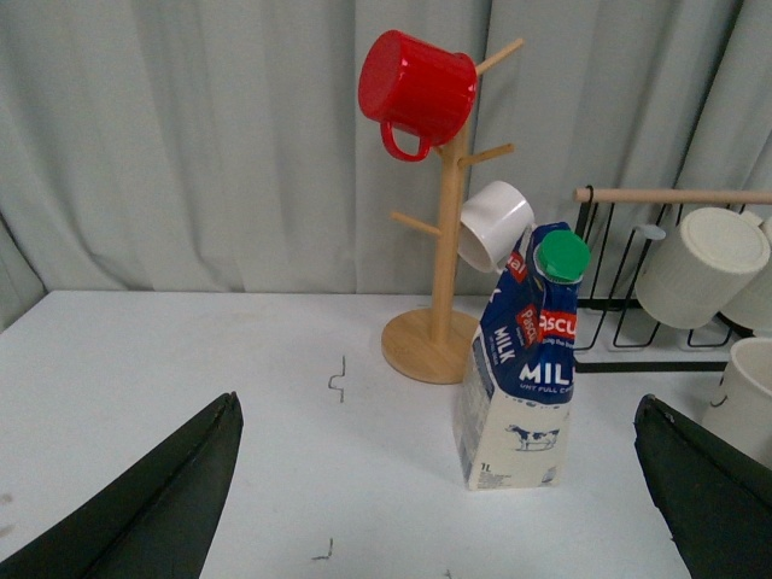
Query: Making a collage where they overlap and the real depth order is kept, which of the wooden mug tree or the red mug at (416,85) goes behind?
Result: the wooden mug tree
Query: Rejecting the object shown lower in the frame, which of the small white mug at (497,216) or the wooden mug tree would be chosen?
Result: the small white mug
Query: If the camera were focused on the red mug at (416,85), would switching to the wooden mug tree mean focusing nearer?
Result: no
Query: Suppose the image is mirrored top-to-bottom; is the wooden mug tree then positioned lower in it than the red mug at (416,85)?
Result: no
